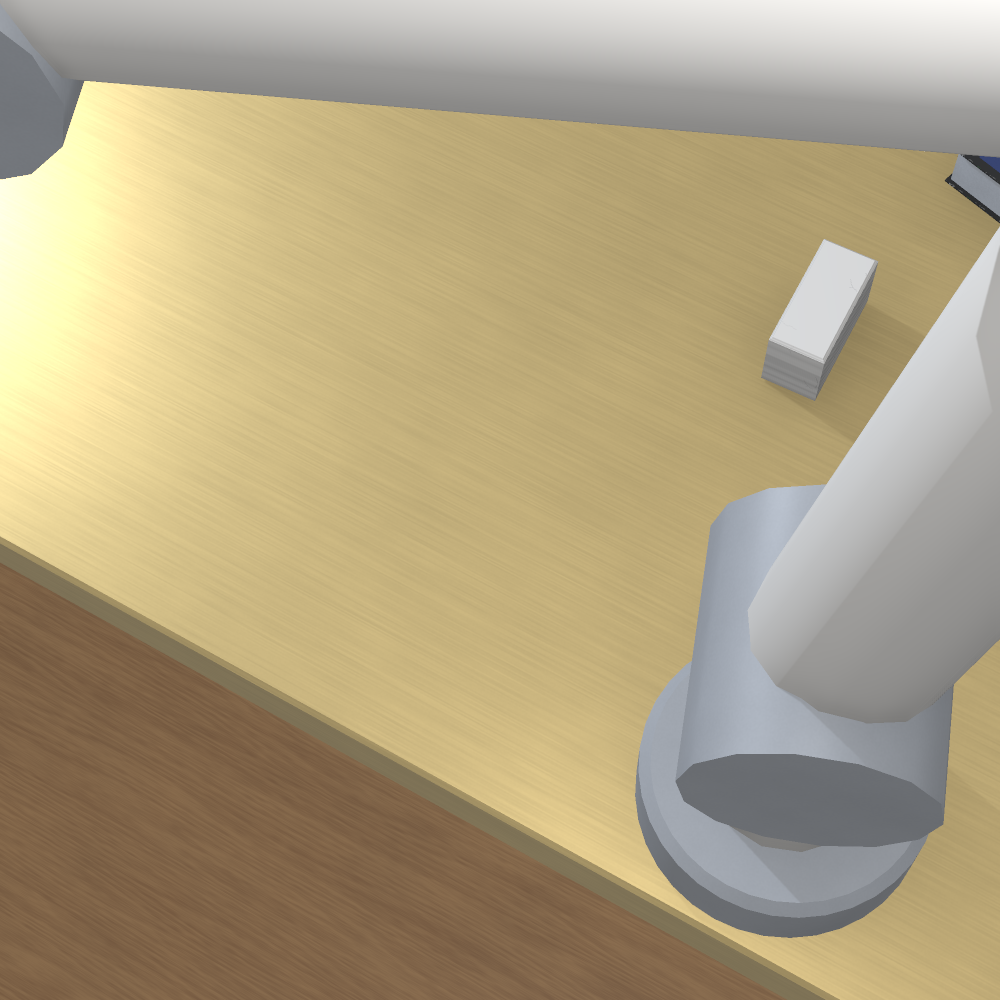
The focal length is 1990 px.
- pixel 840,293 distance from viewpoint: 78.7 cm
- pixel 934,791 distance from viewpoint: 57.5 cm
- the block @ 819,319 distance from viewpoint: 78.2 cm
